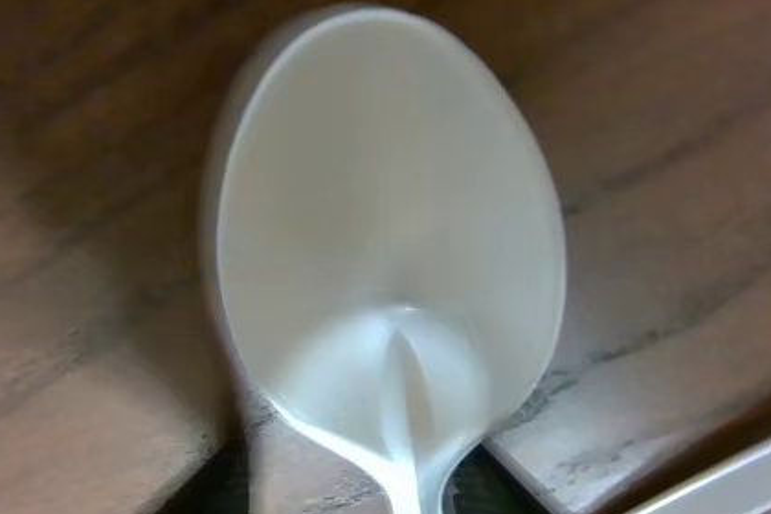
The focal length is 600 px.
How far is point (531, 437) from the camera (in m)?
0.09
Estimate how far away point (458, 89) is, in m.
0.06
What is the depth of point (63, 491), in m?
0.10
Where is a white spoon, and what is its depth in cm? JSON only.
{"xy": [386, 230], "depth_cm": 7.1}
